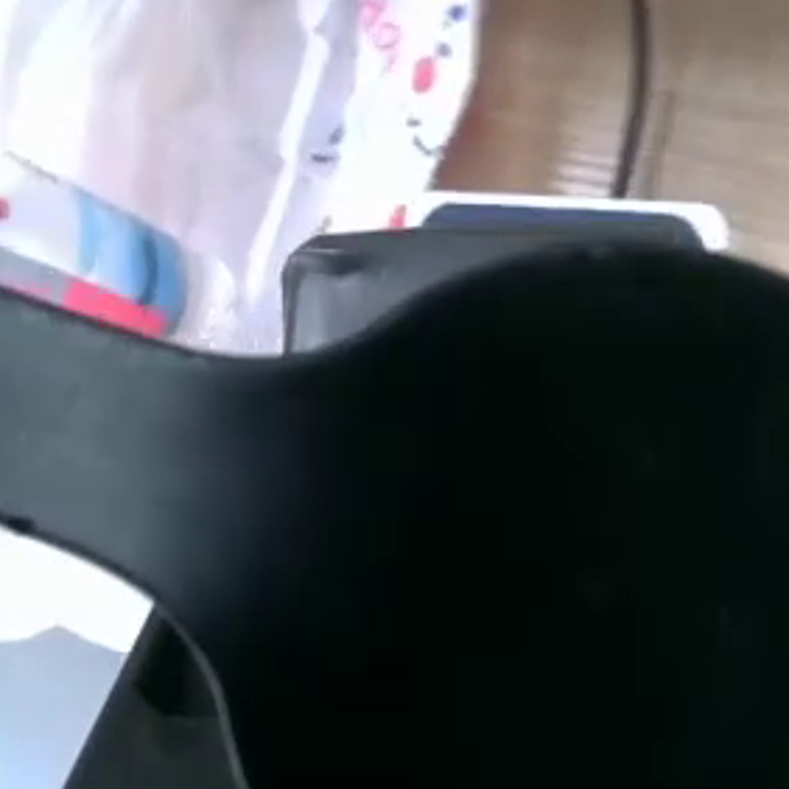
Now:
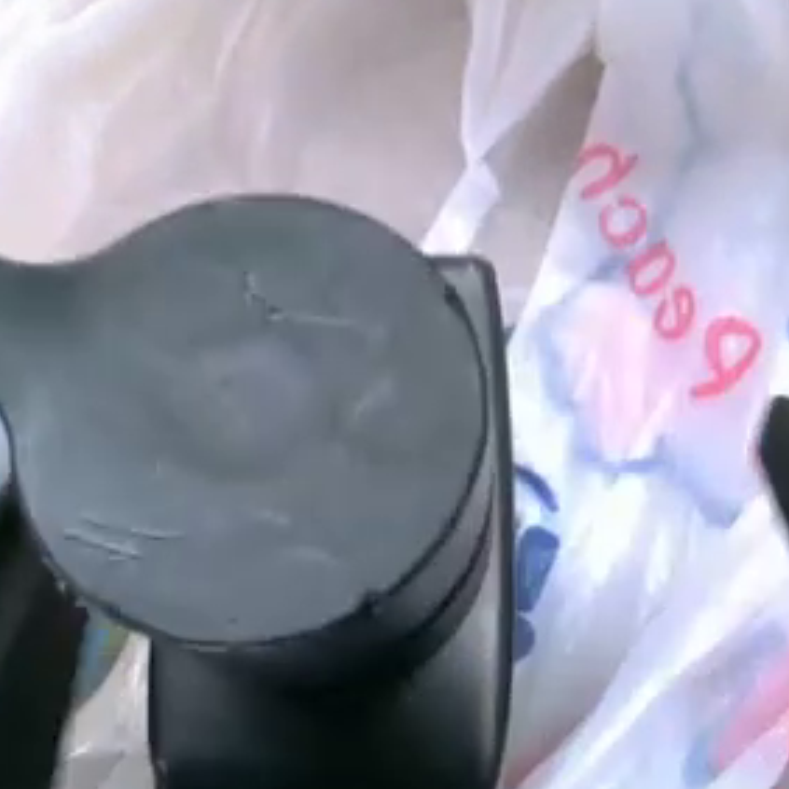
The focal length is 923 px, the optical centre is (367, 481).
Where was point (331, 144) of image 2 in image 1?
[231, 63]
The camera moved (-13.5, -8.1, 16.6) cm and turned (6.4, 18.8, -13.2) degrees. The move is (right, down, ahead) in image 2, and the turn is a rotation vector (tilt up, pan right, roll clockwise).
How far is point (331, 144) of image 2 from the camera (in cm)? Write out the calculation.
In image 1: (231, 63)
Lens distortion: small
Without the rotation = (231, 63) rotated by (-6.4, -18.8, 13.2) degrees = (8, 95)
Disparity in x = 8 − 331 = -323 px
Pixels from centre = 8 − 367 = -359 px
Depth = (focal length × move right − pixels from centre × move ahead) / disparity = (923 × (-13.5) − (-359) × 16.6) / (-323) = (-12460.5 − (-5959.4)) / (-323) = -6501.1 / (-323) = 20.1 cm
